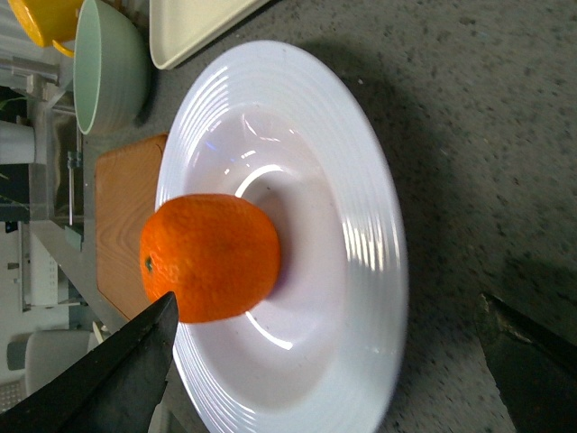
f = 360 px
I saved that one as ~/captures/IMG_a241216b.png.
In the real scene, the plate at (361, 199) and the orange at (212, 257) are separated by 0.077 metres, point to point.
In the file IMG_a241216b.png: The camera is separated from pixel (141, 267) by 0.190 metres.
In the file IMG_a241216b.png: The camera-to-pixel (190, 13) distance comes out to 0.296 metres.
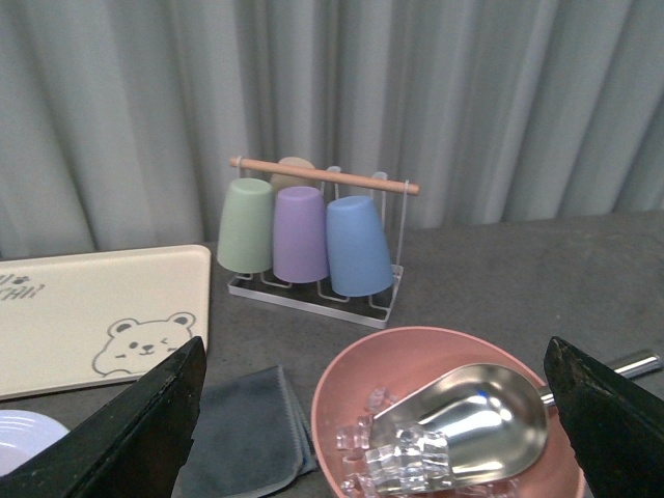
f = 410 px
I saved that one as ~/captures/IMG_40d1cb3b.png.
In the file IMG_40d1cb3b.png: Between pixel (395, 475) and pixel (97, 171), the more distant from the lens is pixel (97, 171).
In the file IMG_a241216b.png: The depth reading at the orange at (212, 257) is 0.167 metres.
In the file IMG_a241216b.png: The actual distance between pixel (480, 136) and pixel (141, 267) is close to 0.168 metres.
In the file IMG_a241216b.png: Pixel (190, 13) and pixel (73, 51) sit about 0.210 metres from each other.
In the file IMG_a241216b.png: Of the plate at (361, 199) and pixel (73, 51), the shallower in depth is the plate at (361, 199).
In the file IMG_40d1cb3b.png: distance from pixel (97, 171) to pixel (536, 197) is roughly 0.793 metres
